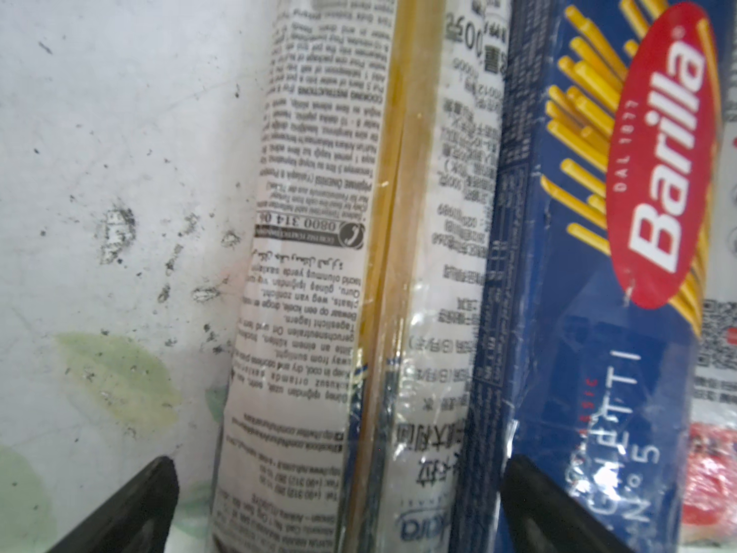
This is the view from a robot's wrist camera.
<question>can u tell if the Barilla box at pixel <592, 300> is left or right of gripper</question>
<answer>right</answer>
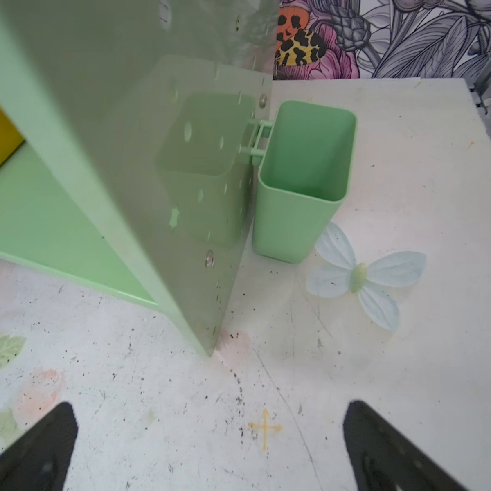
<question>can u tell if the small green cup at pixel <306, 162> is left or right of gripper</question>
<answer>right</answer>
